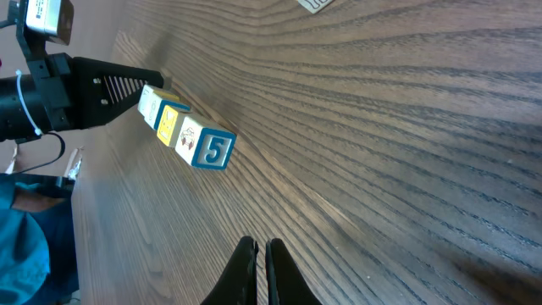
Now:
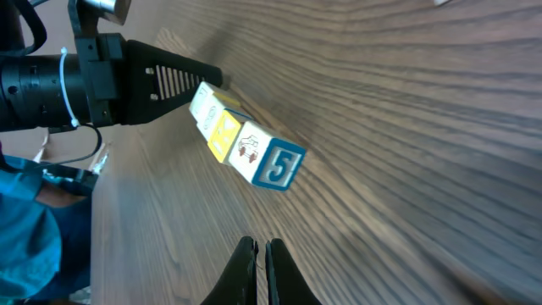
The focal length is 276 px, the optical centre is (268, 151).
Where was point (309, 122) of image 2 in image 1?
[237, 111]
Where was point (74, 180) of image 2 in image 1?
[53, 186]
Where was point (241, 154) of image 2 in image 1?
[183, 143]
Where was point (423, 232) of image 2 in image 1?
[307, 185]
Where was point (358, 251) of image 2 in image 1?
[271, 206]
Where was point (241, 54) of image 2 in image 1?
[187, 56]
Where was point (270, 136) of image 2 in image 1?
[201, 127]
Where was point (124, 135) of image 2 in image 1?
[94, 139]
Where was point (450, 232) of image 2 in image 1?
[322, 182]
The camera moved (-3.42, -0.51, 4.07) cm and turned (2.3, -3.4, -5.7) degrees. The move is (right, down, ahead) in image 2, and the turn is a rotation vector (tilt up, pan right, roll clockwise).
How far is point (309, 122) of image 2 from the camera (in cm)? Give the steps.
Match in image 1: (237, 111)
Lens distortion: small
Corrected for the turn = (237, 111) rotated by (-2.3, 3.4, 5.7) degrees = (257, 120)
Parallax in x = 257 − 309 = -52 px
Pixels from centre = 257 − 268 = -11 px
Depth = (focal length × move right − pixels from centre × move ahead) ÷ parallax = (276 × (-3.42) − (-11) × 4.07) ÷ (-52) = (-943.92 − (-44.77)) ÷ (-52) = -899.15 ÷ (-52) = 17.3 cm
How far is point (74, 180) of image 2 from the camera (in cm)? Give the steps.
Match in image 1: (53, 186)
Lens distortion: small
Corrected for the turn = (53, 186) rotated by (-2.3, 3.4, 5.7) degrees = (75, 176)
Parallax in y = 176 − 180 = -4 px, too small to triangulate
Estimated depth ≈ 91.9 cm
